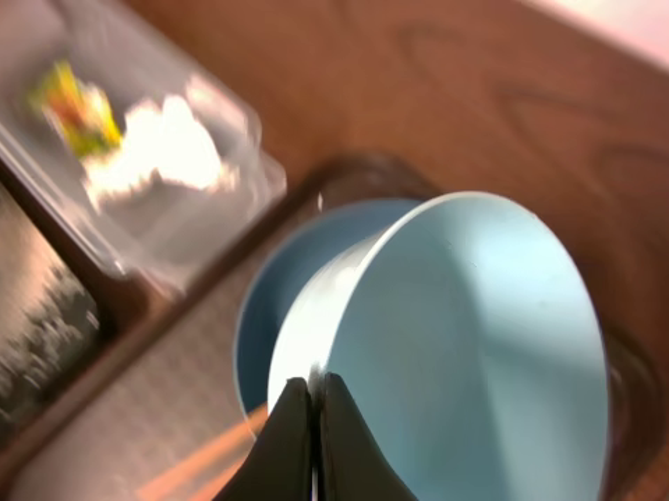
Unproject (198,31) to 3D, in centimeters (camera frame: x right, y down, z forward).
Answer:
(-14.2, -22.9, 46.1)

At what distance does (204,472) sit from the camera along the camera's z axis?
318 mm

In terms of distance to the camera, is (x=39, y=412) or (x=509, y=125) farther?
(x=509, y=125)

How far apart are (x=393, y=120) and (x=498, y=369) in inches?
11.55

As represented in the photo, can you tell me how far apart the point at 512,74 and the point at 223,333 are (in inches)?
13.22

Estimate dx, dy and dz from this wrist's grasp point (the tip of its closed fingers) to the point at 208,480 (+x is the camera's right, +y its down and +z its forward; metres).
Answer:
(-0.084, 0.130, 0.221)

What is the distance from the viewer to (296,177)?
15.40 inches

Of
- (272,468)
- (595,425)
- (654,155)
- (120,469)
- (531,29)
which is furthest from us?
(531,29)

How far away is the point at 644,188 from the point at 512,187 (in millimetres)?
99

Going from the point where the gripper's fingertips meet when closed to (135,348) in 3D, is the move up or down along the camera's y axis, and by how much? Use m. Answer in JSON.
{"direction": "down", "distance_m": 0.043}

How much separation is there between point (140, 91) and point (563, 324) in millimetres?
418

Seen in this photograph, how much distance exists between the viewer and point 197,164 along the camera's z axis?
37.2cm

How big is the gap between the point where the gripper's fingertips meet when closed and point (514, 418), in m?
0.089

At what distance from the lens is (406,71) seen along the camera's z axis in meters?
0.421

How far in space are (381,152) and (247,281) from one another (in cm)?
15.9

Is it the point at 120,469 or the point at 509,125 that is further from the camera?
the point at 509,125

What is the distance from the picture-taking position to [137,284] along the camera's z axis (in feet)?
1.207

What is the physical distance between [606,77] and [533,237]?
0.347 metres

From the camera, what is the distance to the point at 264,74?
1.425 ft

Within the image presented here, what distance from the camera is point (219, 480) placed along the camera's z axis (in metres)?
0.316

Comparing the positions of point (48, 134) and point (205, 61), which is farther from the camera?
point (205, 61)

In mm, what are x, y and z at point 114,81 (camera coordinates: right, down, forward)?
(-216, -167, 430)

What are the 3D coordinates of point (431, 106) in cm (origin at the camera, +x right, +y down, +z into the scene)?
(8.5, -12.8, 40.6)

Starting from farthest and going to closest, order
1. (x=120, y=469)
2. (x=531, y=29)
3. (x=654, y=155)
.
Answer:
(x=531, y=29)
(x=654, y=155)
(x=120, y=469)

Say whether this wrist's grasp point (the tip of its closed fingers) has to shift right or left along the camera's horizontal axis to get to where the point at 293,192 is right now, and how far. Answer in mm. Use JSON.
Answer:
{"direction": "left", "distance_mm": 29}

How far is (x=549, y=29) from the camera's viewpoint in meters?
0.423

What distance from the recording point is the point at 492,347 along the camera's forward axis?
157mm
